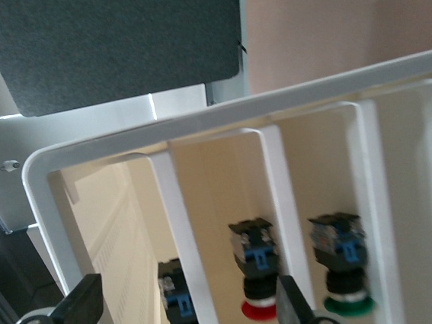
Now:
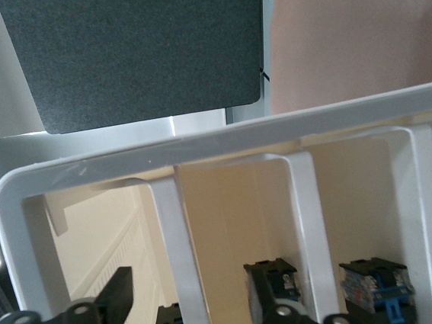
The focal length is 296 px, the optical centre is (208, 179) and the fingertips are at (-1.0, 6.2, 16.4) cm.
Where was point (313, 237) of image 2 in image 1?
[284, 197]
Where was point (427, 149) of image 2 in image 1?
[371, 119]
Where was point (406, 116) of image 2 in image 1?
[354, 93]
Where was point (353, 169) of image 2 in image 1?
[318, 138]
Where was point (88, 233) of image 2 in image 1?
[92, 204]
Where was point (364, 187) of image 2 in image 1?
[326, 153]
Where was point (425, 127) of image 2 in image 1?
[369, 102]
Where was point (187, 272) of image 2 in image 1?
[185, 232]
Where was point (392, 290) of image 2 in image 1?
[349, 235]
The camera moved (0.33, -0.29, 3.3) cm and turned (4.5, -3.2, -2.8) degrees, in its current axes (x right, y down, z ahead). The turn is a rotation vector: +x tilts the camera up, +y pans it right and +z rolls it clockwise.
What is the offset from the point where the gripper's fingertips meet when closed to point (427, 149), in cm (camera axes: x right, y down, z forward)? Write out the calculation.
In image 1: (371, 119)
Lens distortion: small
Corrected for the turn = (371, 119) rotated by (-4.5, 3.2, 2.8) degrees = (393, 150)
Disparity in x = 393 - 427 = -34 px
Pixels from centre = 393 - 208 = 185 px
Depth = (focal length * move right - pixels from centre * move ahead) / disparity = (296 * 0.33 - 185 * 3.3) / (-34) = (97.68 - 610.5) / (-34) = -512.82 / (-34) = 15.1 cm
Right of the camera = (x - centre x) * depth / focal length = (427 - 208) * 15.1 / 296 = 11.2 cm
Down from the camera = (y - centre y) * depth / focal length = (149 - 179) * 15.1 / 296 = -1.5 cm
From the fingertips = (right, down, depth) - fingertips = (11.2, -1.5, 15.1) - (-1.0, 6.2, 16.4) = (12.2, -7.7, -1.3) cm
Is that point where the fingertips would close? no
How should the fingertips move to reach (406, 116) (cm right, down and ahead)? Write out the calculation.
In image 1: (354, 93)
Lens distortion: small
Corrected for the turn = (354, 93) rotated by (-4.5, 3.2, 2.8) degrees = (376, 123)
Disparity in x = 376 - 406 = -30 px
Pixels from centre = 376 - 208 = 168 px
Depth = (focal length * move right - pixels from centre * move ahead) / disparity = (296 * 0.33 - 168 * 3.3) / (-30) = (97.68 - 554.4) / (-30) = -456.72 / (-30) = 15.2 cm
Right of the camera = (x - centre x) * depth / focal length = (406 - 208) * 15.2 / 296 = 10.2 cm
Down from the camera = (y - centre y) * depth / focal length = (116 - 179) * 15.2 / 296 = -3.2 cm
From the fingertips = (right, down, depth) - fingertips = (10.2, -3.2, 15.2) - (-1.0, 6.2, 16.4) = (11.2, -9.4, -1.2) cm
Is that point where the fingertips would close? no
